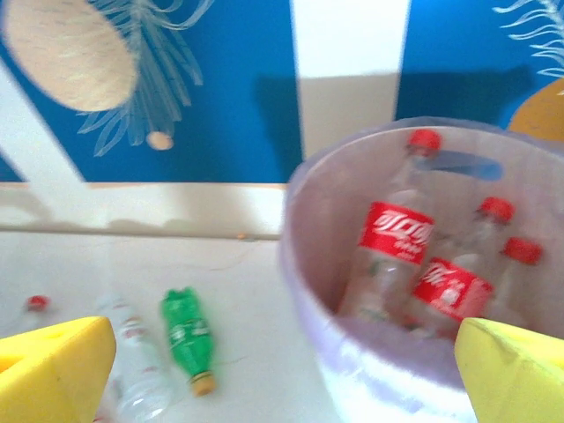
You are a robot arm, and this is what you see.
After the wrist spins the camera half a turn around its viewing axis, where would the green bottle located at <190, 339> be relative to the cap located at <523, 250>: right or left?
Right
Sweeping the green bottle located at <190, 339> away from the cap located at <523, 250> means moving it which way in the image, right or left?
Left
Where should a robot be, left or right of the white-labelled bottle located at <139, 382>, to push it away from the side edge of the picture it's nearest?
Left
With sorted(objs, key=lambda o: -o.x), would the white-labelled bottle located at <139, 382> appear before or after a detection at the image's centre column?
After
